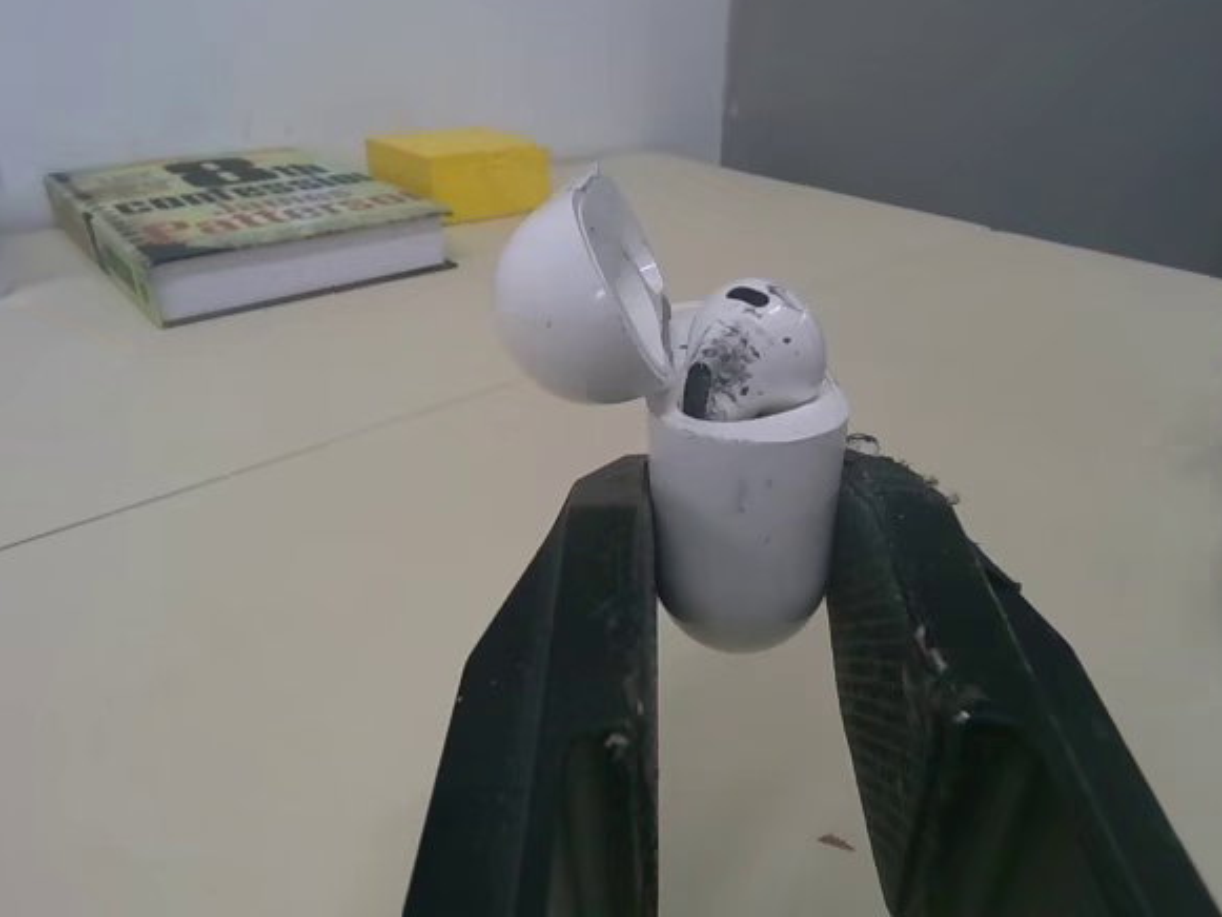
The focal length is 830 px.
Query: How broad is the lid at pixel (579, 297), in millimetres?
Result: Approximately 16 millimetres.
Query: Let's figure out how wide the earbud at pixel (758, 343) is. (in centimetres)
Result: I'd estimate 1.3 centimetres.
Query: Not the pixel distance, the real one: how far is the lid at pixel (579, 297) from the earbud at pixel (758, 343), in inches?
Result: I get 0.7 inches.
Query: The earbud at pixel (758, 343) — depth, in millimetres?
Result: That's 76 millimetres.
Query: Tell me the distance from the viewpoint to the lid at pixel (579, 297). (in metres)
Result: It's about 0.071 metres away.
